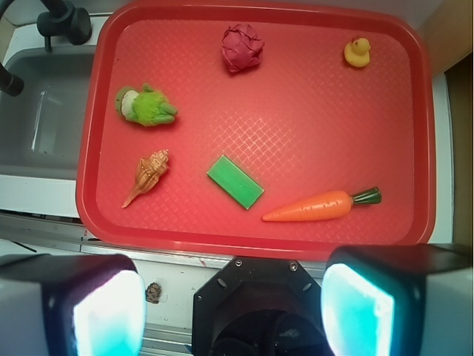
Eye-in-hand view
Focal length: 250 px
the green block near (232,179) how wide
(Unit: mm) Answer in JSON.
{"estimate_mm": 29}

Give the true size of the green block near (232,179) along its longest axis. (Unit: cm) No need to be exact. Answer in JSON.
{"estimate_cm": 6}

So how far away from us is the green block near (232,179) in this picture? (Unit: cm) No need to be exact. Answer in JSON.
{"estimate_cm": 27}

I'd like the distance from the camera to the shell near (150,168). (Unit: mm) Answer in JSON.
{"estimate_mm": 262}

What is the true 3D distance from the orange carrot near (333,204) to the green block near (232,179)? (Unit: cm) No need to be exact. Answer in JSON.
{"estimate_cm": 11}

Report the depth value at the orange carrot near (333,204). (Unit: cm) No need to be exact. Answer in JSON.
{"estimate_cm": 26}

